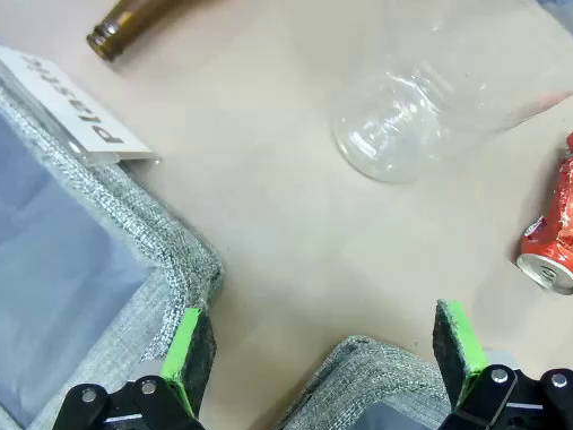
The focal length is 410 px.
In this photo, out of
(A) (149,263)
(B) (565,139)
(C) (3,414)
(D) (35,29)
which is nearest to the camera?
(A) (149,263)

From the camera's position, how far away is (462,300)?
26.6 centimetres

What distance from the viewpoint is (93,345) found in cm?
22.8

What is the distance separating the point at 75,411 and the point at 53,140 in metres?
0.12

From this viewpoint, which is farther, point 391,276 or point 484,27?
point 484,27

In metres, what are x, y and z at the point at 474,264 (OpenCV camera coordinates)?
(0.133, 0.036, 0.270)

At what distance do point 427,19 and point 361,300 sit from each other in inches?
8.72

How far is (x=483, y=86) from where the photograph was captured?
0.28 metres

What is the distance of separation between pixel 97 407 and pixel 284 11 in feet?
0.91

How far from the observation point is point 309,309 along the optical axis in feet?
0.85

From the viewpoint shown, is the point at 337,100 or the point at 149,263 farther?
the point at 337,100

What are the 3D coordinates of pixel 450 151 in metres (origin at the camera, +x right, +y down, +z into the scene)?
(0.117, -0.046, 0.277)

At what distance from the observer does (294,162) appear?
267 mm

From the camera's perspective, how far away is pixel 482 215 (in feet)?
0.90

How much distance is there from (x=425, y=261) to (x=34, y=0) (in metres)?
0.37

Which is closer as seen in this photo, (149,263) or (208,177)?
(149,263)

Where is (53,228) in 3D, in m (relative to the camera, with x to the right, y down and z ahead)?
(-0.150, 0.009, 0.236)

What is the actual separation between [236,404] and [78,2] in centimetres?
31.8

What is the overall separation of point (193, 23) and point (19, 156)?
0.15 m

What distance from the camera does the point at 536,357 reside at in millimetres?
267

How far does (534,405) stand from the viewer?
0.08 m

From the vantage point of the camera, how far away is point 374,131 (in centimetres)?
27.4

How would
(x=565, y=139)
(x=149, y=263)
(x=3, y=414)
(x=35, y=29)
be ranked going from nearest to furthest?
(x=149, y=263), (x=3, y=414), (x=35, y=29), (x=565, y=139)
